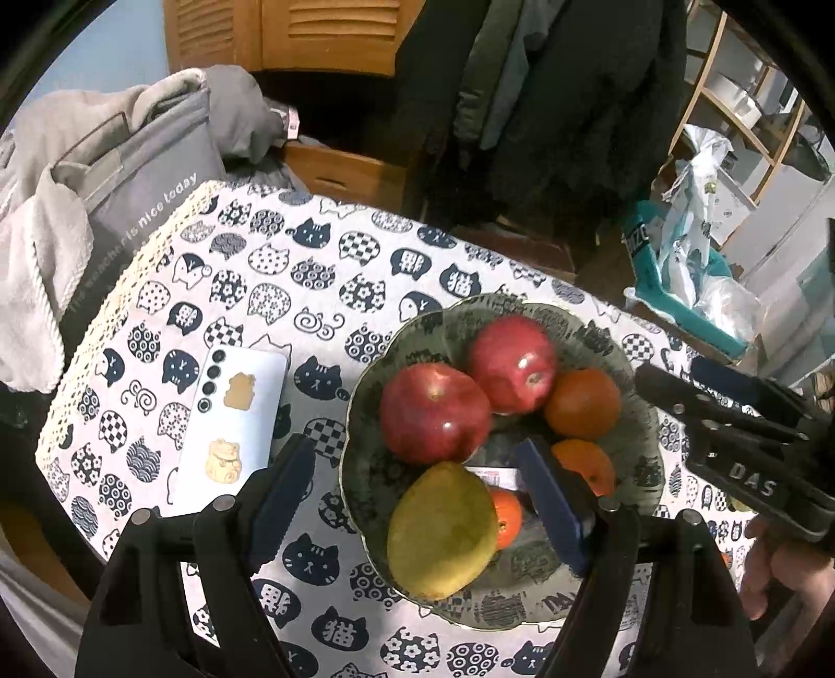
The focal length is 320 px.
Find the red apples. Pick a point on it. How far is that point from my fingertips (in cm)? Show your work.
Where the fingertips would meet: at (414, 435), depth ≈ 13.1 cm
Red apples: at (436, 412), depth ≈ 18.8 cm
Ahead = object depth - fingertip depth = 18.8 - 13.1 = 5.7 cm
Right of the fingertips ≈ 1.3 cm
Down from the fingertips ≈ 0.1 cm
Total distance = sqrt(ahead^2 + right^2 + down^2) = sqrt(5.7^2 + 1.3^2 + 0.1^2) = 5.8 cm
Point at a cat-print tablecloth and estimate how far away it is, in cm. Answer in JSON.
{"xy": [251, 292], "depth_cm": 26.8}
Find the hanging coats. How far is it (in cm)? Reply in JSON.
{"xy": [548, 94], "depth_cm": 29.3}
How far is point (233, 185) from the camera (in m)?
0.306
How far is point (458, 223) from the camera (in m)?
0.715
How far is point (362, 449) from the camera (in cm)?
20.0
